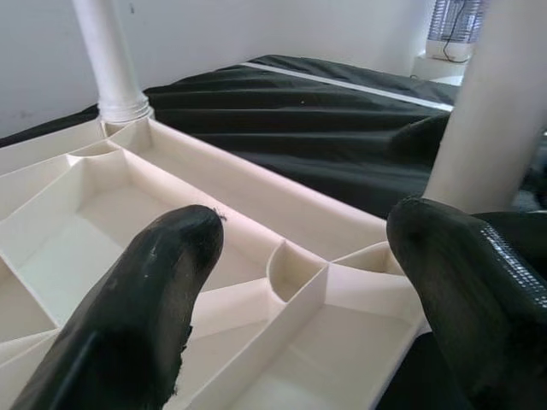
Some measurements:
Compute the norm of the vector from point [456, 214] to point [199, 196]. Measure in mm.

208mm.

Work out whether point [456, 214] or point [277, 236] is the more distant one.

Point [277, 236].

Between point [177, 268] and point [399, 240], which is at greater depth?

Point [399, 240].

